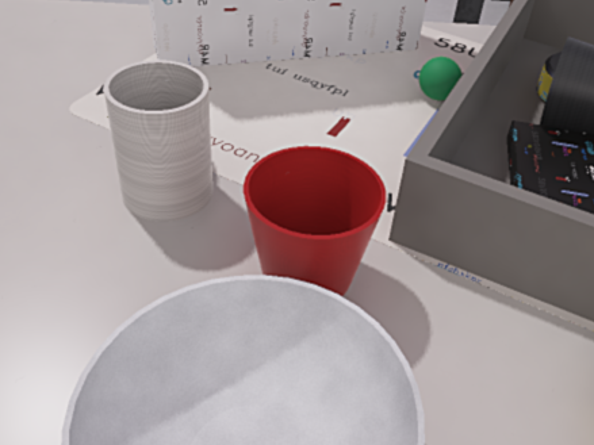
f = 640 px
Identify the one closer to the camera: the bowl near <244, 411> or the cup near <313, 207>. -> the bowl
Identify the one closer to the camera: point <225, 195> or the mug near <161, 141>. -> the mug near <161, 141>
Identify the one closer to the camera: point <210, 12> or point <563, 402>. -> point <563, 402>
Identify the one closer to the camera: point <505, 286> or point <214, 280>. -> point <214, 280>
